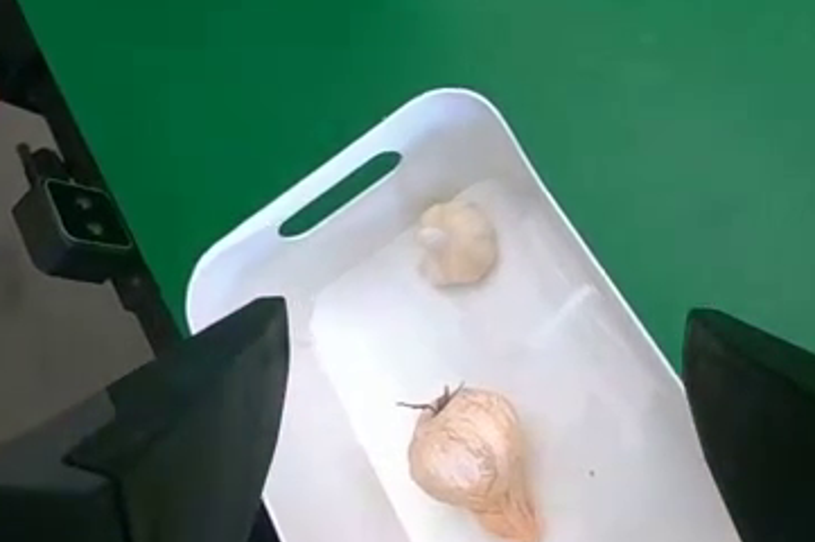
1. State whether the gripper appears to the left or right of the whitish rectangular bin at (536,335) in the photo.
left
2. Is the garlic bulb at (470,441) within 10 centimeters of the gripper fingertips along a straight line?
no
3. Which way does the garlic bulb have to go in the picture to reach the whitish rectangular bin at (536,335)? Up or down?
up
